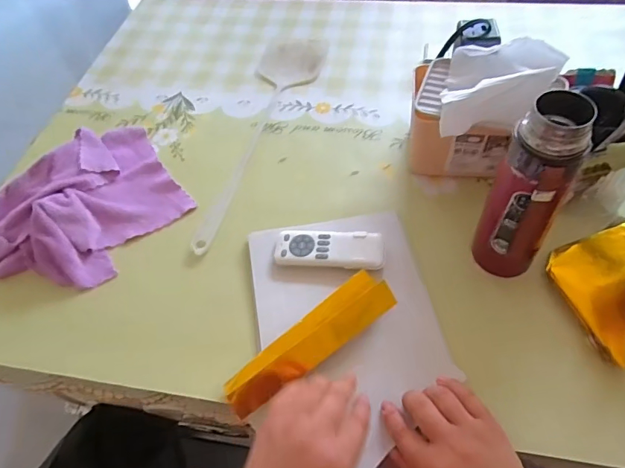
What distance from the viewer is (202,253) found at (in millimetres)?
566

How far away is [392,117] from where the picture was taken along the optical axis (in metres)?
0.682

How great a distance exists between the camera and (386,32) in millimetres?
809

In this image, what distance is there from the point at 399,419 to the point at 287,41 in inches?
26.34

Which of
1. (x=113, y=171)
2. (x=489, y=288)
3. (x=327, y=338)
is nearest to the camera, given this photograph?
(x=327, y=338)

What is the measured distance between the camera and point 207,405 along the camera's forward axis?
50.5cm

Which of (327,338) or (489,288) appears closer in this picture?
(327,338)

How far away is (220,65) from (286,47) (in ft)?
0.400

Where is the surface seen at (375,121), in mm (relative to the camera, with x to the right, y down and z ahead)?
(95, -170, 682)

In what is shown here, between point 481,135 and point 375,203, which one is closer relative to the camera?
point 481,135

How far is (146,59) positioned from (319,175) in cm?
43.3

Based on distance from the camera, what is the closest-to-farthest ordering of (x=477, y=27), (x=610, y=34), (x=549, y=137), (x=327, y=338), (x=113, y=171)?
(x=549, y=137), (x=327, y=338), (x=477, y=27), (x=113, y=171), (x=610, y=34)

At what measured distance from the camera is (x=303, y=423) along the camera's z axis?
1.151ft

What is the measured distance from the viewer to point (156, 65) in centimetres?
81.3

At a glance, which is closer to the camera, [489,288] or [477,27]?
[489,288]

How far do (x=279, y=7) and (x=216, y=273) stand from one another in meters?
0.613

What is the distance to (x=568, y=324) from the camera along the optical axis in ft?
1.526

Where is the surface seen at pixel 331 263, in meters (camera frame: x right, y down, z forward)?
(0.022, 0.034, 0.523)

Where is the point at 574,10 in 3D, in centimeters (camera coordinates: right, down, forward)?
(47.1, -40.1, 79.3)

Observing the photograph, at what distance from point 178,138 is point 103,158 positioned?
0.110 meters

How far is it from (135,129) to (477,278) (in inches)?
21.04

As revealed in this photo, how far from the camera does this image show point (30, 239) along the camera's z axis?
0.570 meters

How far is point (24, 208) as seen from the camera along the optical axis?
0.584 meters
